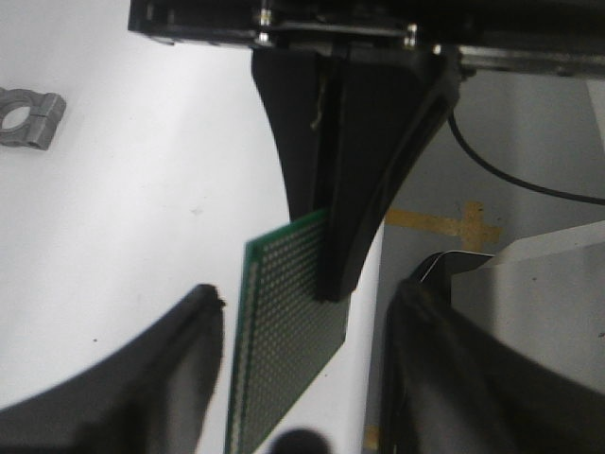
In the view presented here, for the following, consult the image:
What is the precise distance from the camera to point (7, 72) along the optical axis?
0.329m

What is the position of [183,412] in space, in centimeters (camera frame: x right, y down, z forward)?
(-2.4, 4.1, 9.3)

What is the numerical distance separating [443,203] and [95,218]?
3.147 feet

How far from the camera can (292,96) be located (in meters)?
0.123

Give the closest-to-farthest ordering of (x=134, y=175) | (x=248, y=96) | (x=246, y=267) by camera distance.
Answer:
(x=246, y=267) < (x=134, y=175) < (x=248, y=96)

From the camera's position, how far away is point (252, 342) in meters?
0.101

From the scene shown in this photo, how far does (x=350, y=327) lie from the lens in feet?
0.824

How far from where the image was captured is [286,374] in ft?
0.403

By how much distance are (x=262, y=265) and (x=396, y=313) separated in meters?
0.038

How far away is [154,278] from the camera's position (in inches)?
10.44

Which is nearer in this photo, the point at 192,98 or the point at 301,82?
the point at 301,82

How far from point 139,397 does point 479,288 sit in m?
0.747

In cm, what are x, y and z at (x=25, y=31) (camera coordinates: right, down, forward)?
(-20.4, -12.8, 34.4)

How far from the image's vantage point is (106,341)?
0.827ft

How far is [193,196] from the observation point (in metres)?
0.285

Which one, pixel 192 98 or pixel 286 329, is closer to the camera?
pixel 286 329

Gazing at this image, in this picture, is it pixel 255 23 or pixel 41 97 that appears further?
pixel 41 97

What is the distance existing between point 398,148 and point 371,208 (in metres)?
0.017

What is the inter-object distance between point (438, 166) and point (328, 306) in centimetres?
107.7

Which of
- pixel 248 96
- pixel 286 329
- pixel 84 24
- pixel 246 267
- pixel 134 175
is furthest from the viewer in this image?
pixel 84 24

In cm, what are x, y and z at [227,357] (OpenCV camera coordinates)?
(-4.0, 8.1, 24.8)

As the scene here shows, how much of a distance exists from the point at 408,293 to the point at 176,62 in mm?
274

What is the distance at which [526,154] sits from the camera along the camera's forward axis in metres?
1.166
